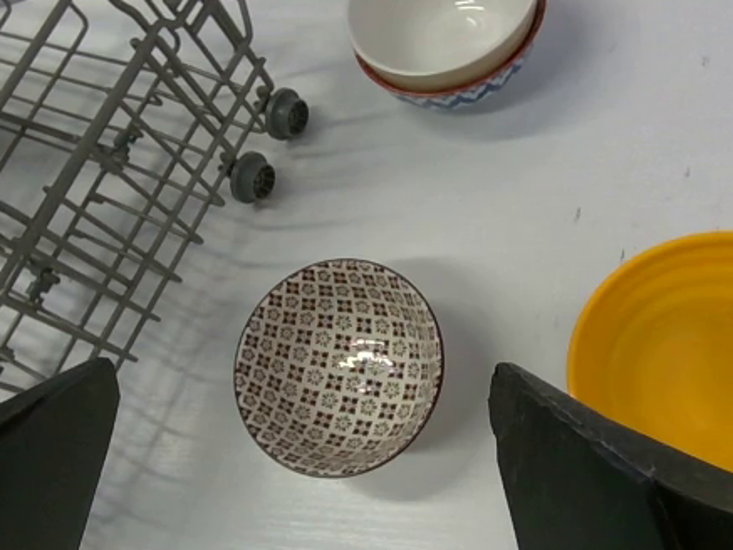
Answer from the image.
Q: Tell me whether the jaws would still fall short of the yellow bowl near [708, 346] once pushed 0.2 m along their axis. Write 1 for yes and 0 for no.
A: 0
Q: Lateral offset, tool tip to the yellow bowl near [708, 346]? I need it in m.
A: Roughly 0.186 m to the right.
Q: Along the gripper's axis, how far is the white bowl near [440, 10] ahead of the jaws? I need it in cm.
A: About 32.7 cm along the axis.
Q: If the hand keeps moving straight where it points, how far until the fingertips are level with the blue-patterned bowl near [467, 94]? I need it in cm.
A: 25.8 cm along the approach axis.
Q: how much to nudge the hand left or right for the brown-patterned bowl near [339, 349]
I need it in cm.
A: My estimate is 1.5 cm to the right.
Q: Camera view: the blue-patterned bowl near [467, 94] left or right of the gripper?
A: Right, as far as I can tell.
